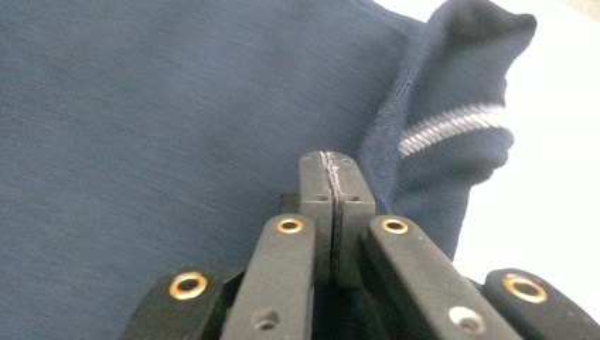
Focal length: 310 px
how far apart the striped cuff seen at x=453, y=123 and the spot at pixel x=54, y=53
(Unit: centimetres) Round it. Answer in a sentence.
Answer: I get 19 cm.
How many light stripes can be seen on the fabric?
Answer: One stripe
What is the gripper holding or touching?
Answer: Dark blue fabric
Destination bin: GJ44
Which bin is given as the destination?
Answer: The destination bin is GJ44.
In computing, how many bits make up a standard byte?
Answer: Eight bits
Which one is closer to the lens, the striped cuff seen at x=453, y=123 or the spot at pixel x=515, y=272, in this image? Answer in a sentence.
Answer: The nearer one is the spot at pixel x=515, y=272.
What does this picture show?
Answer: A dark gripper with its two fingers close together is over a dark blue piece of fabric with a light stripe, lying on a white surface.
